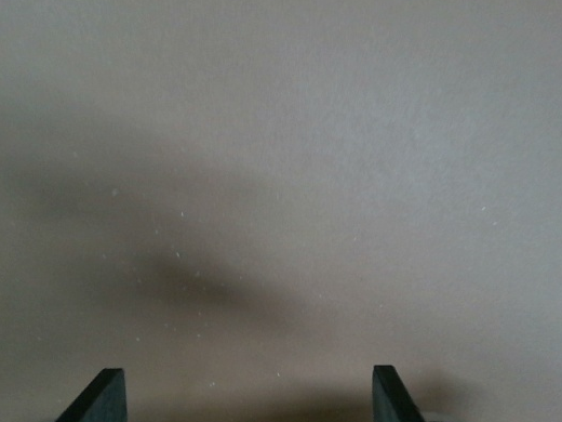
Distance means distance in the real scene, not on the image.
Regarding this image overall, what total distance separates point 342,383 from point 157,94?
19.8 cm

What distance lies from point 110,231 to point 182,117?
7.3 cm

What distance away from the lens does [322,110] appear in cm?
22.6

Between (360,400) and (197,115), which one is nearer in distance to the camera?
(197,115)

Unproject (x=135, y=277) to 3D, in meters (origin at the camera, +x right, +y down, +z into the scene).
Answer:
(-0.082, 0.037, 0.233)

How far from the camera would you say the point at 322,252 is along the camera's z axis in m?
0.239

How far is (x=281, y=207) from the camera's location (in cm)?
23.3

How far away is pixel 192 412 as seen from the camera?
0.249 m

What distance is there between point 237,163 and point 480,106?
0.452 ft

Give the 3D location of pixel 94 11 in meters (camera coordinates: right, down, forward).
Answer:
(-0.094, -0.100, 0.210)

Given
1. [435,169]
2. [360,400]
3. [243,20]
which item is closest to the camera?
[243,20]

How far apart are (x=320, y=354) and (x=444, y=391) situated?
84mm

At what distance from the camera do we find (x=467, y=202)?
24.0 cm

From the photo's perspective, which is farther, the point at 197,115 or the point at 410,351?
the point at 410,351

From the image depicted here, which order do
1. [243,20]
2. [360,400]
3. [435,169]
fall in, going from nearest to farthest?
[243,20]
[435,169]
[360,400]

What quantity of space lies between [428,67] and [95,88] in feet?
0.578

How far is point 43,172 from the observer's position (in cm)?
22.0

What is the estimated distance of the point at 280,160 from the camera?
22.9 centimetres

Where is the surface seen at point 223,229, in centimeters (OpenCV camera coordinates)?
(-3.2, 1.1, 23.3)

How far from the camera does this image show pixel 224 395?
0.249m

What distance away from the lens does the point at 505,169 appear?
239 millimetres

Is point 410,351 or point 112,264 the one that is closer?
point 112,264

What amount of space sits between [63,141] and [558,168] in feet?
0.904
